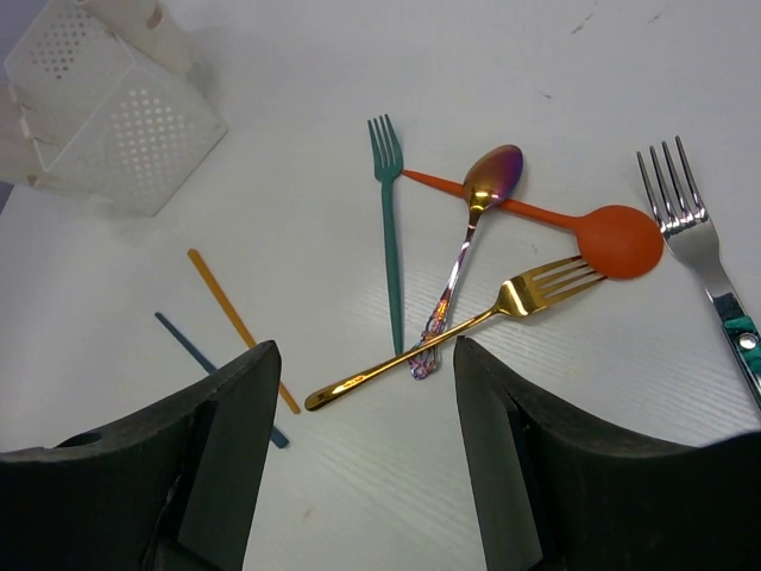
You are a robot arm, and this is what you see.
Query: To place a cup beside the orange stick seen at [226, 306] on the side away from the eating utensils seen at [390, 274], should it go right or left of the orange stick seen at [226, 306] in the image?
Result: Left.
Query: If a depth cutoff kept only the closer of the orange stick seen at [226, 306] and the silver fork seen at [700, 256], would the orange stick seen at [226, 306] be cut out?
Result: Yes.
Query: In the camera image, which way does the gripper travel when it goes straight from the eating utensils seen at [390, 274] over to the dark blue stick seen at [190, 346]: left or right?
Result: Left.
